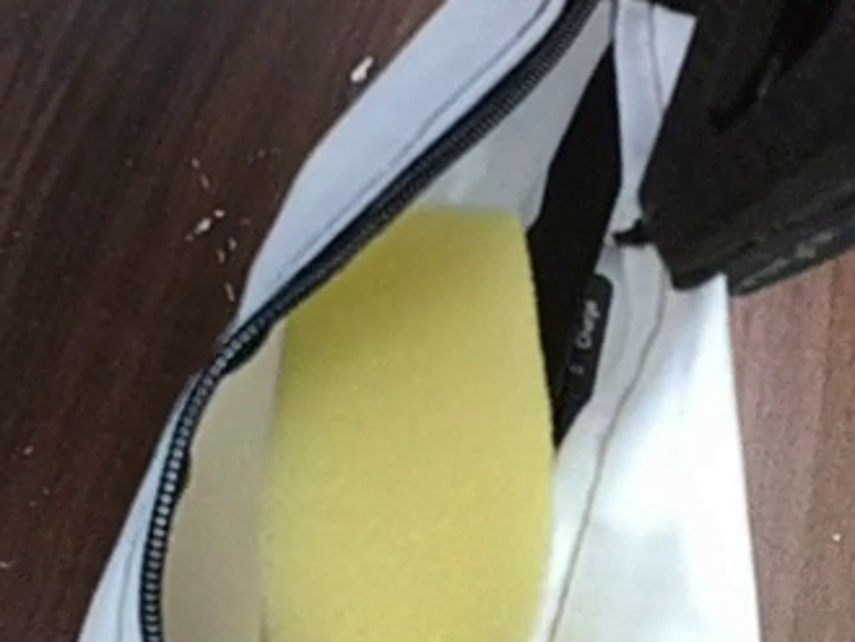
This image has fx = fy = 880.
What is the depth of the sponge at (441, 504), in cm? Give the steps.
True span ≈ 2.8 cm
Edge pixels: (265, 498), (550, 508)
Span in pixels = √((550 - 265)² + (508 - 498)²) = 285 px
Depth = focal length · true span / span in pixels = 880 · 2.8 / 285 = 8.6 cm
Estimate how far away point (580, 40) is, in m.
0.12
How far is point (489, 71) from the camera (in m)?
0.11
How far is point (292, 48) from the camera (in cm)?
23.5
